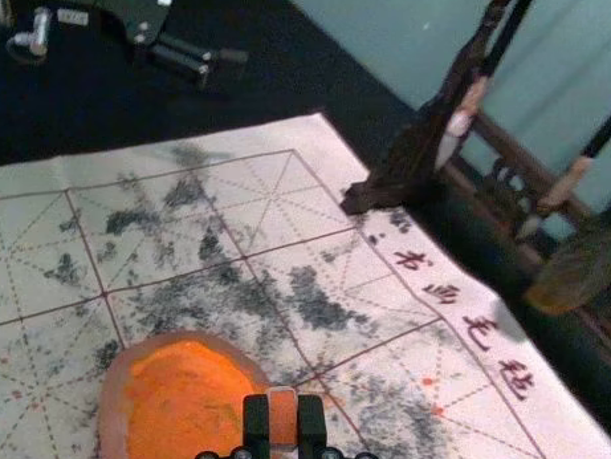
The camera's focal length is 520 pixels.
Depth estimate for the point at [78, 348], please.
Depth: 11.2 inches.
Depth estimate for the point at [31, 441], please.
Depth: 9.6 inches.
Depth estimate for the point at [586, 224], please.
Depth: 11.0 inches.
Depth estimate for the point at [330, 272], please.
Depth: 14.6 inches.
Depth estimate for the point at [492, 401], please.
Depth: 12.6 inches.
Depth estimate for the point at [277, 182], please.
Depth: 16.8 inches.
